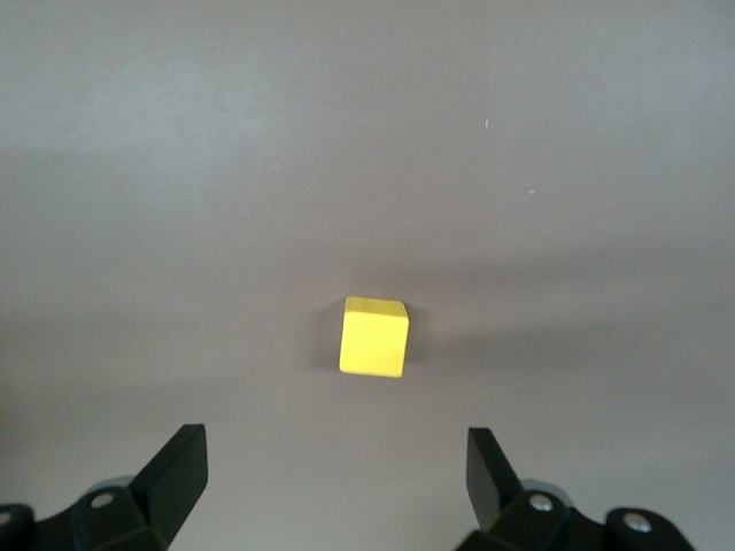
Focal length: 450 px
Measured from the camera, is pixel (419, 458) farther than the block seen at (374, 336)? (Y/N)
Y
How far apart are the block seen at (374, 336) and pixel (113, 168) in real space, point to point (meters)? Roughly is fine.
Just about 0.25 m.
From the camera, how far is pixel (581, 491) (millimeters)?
Roughly 432 mm from the viewpoint.
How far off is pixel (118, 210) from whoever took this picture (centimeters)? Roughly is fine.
37 cm from the camera.
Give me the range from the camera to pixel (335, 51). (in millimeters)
Roughly 343 mm from the viewpoint.
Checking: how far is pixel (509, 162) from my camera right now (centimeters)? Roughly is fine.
It's 36 cm away.
